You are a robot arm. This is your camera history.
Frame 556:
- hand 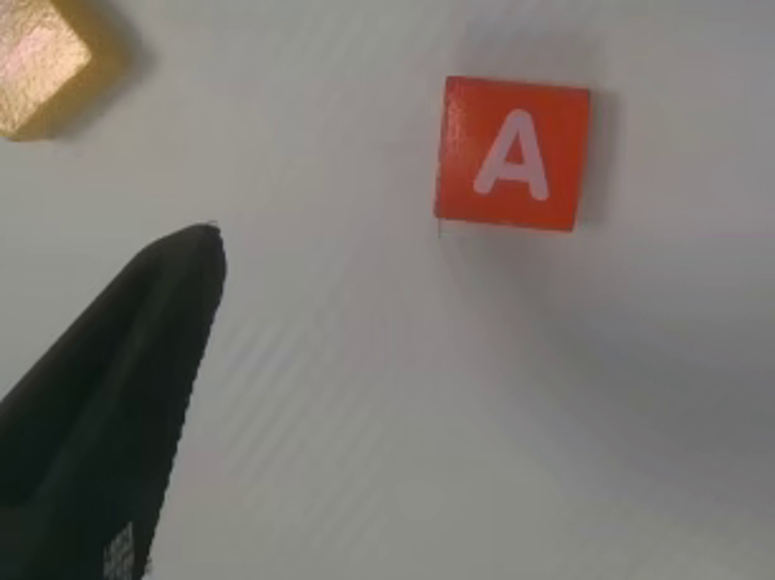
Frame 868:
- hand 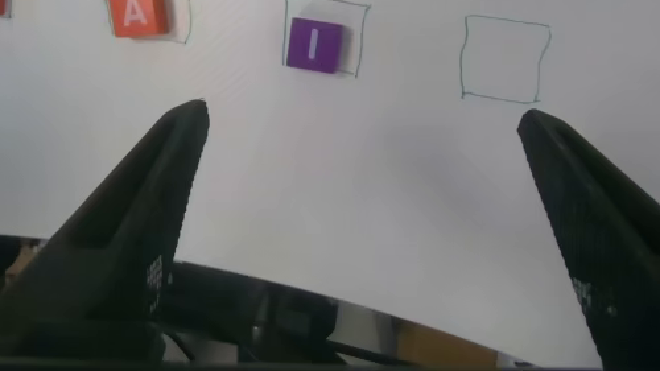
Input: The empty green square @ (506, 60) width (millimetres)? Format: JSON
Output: {"estimate_mm": 49}
